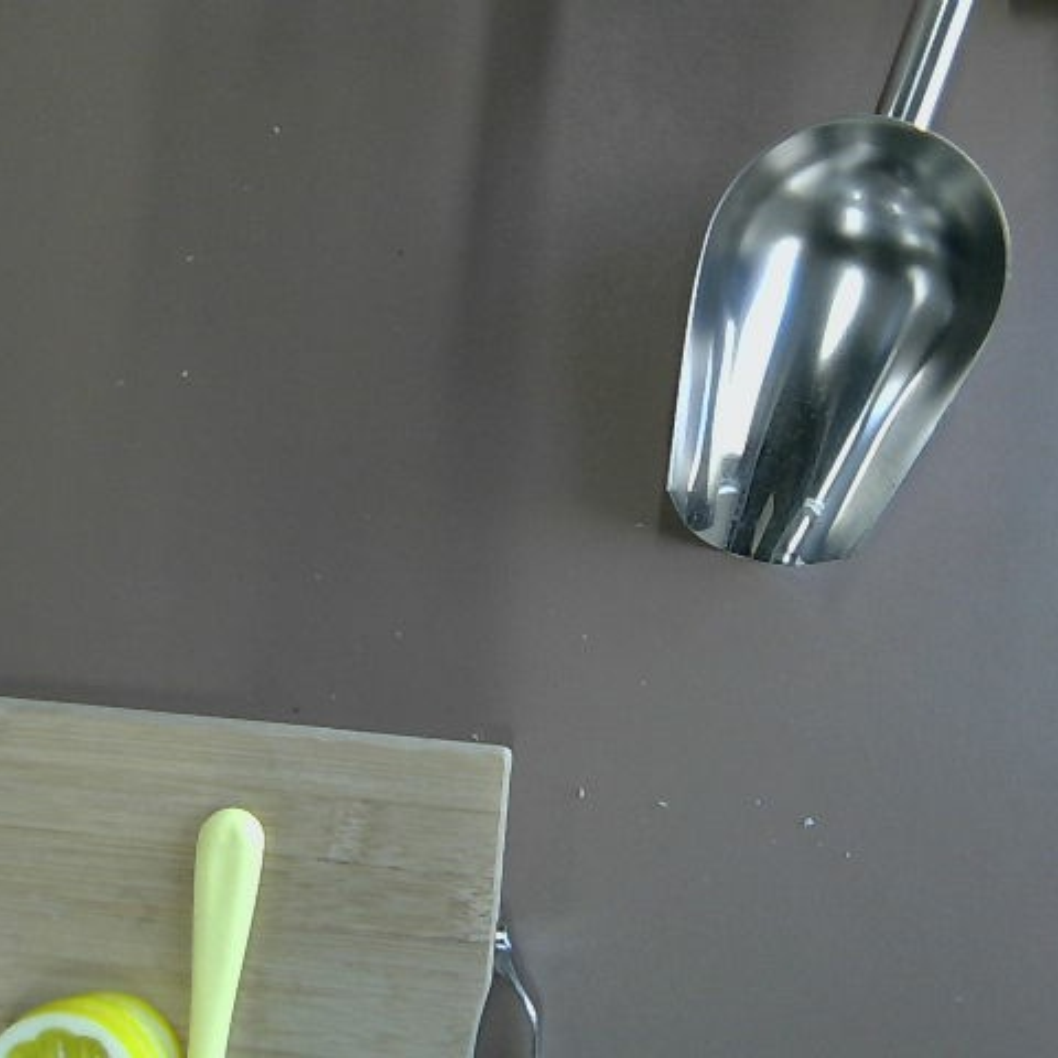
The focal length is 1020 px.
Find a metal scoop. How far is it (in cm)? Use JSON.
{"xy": [832, 342], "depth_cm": 33.8}
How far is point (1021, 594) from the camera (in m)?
0.359
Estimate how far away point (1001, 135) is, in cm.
36.4
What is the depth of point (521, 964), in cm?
36.2
